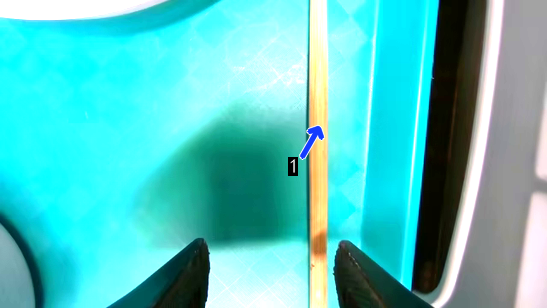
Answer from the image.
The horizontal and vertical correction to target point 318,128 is 0.019 metres to the right and 0.033 metres up.
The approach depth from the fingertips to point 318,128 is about 0.036 metres.
